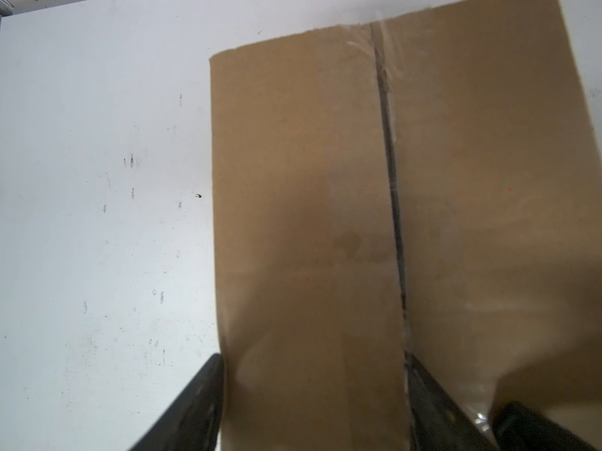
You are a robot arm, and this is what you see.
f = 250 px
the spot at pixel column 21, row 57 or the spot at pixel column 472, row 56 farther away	the spot at pixel column 21, row 57
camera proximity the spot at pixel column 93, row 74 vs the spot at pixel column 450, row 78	the spot at pixel column 450, row 78
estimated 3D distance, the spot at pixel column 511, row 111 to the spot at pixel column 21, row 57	56.7 centimeters
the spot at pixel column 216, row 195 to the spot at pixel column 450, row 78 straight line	9.2 centimeters
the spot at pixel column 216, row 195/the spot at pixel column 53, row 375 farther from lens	the spot at pixel column 53, row 375
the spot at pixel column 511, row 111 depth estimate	8.0 centimeters
